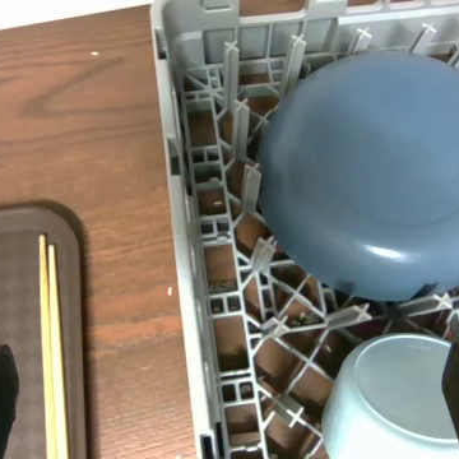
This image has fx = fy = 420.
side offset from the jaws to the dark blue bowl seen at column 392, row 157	10.6 centimeters right
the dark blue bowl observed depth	28.1 centimeters
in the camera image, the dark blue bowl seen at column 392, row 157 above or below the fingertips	above
